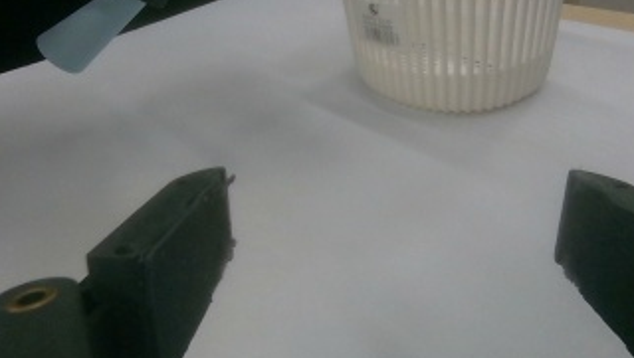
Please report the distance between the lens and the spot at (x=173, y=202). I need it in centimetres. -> 8.1 cm
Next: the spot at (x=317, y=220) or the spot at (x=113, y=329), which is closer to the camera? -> The spot at (x=113, y=329)
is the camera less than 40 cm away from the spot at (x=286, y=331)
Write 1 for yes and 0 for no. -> 1
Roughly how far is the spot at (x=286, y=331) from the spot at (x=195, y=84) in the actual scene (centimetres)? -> 27.0 cm
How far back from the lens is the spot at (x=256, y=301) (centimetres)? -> 19.7 cm
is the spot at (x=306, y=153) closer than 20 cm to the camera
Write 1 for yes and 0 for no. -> 0
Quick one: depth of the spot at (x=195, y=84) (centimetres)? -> 38.8 cm
